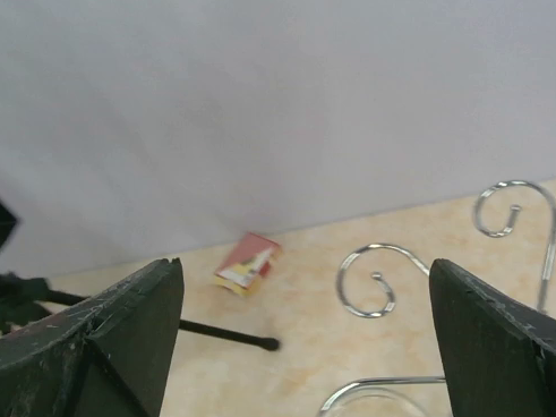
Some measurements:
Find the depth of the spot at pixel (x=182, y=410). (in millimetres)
roughly 668 millimetres
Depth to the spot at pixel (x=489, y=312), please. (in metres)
roughly 0.098 metres
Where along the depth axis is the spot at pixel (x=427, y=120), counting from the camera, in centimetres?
roughly 63.8 centimetres
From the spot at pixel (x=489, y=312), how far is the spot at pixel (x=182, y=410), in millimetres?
roughly 645 millimetres
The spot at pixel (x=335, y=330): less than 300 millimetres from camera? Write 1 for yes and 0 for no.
0
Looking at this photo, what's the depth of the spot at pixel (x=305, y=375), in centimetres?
roughly 64.3 centimetres
